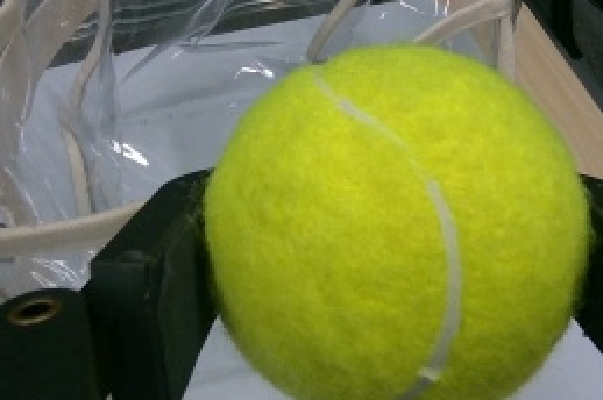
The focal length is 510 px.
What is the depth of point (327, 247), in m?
0.068
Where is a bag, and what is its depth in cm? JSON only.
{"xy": [61, 70], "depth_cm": 38.9}
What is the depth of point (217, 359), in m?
0.313
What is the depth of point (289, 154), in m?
0.074
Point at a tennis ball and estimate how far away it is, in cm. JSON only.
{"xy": [396, 226], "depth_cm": 6.7}
